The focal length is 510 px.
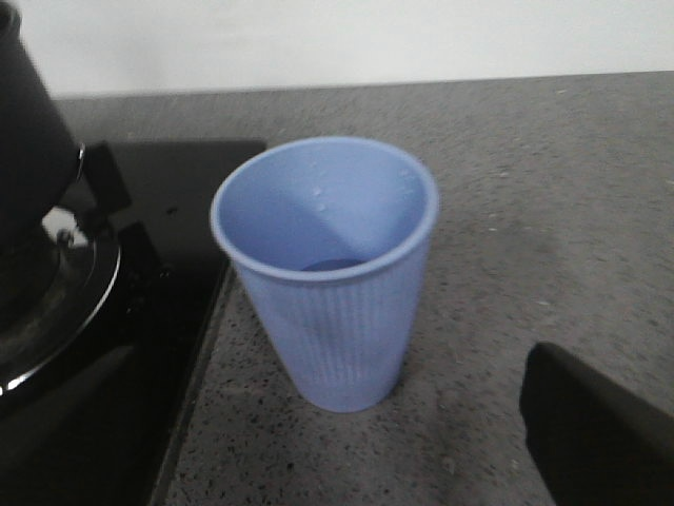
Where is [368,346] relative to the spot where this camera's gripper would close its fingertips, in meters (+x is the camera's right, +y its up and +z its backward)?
(0.010, -0.008, -0.080)

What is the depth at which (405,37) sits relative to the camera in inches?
18.29

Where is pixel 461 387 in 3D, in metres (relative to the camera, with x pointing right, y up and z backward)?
(0.058, -0.069, -0.247)

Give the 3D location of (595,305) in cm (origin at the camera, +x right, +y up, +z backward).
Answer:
(13.6, -3.4, -27.7)

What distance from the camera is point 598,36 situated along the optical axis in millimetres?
462

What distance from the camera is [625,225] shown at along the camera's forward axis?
0.32 metres

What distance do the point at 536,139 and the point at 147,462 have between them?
37.4cm

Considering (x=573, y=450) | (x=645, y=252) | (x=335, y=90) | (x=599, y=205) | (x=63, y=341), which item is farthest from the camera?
(x=335, y=90)

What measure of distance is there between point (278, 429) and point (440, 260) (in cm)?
13.6

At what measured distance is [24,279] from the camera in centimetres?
28.2

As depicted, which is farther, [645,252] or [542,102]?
[542,102]

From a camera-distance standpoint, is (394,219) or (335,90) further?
(335,90)

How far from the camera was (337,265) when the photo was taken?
0.26 metres

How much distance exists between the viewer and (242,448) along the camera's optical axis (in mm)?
232

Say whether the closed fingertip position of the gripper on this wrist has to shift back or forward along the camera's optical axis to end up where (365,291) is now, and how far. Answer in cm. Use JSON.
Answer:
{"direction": "forward", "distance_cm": 5.3}

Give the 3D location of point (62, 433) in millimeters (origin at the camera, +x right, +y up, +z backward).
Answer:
(-42, -29, -79)

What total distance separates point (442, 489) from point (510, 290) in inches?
4.66

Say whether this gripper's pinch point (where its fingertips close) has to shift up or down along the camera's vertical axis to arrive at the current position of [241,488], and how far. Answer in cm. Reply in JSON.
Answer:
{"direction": "down", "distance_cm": 7.2}

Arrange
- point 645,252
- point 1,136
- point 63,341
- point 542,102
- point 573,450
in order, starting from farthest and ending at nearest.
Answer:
point 542,102
point 645,252
point 63,341
point 1,136
point 573,450

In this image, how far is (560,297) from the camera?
0.28m

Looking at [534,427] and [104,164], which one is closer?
[534,427]

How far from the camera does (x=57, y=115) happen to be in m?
0.27

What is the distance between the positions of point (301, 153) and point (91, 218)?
18.3 cm

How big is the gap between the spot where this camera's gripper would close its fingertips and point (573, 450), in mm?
49

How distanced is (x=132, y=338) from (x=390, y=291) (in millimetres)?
167

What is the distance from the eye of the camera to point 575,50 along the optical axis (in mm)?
470

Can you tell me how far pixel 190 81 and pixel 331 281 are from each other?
15.78 inches
